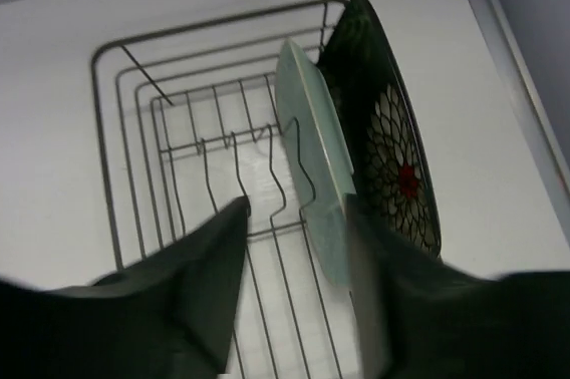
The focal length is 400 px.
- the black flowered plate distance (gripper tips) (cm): 15.1
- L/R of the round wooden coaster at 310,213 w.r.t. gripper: round wooden coaster not found
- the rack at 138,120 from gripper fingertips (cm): 35.3
